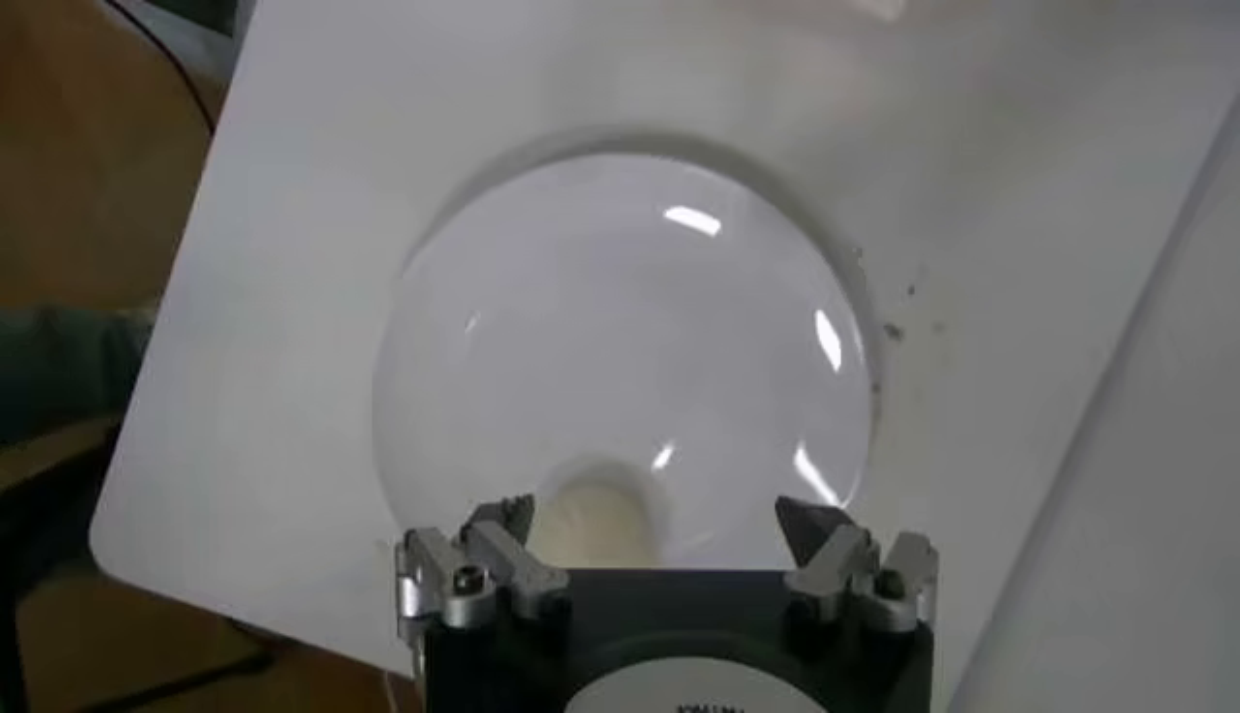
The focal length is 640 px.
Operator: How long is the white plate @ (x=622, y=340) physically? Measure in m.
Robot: 0.300 m
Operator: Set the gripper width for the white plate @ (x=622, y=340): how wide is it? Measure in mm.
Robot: 200 mm
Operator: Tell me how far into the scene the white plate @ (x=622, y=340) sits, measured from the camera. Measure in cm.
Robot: 40.7 cm
